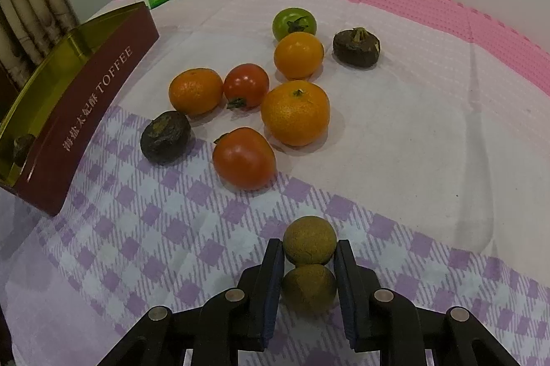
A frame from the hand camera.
What's farther from the viewpoint: the green tomato or the green fruit located at [309, 239]?
the green tomato
Could you tell me how far apart the green fruit located at [309, 239] and the green tomato located at [291, 20] really are? Roughly is fine.
17 centimeters
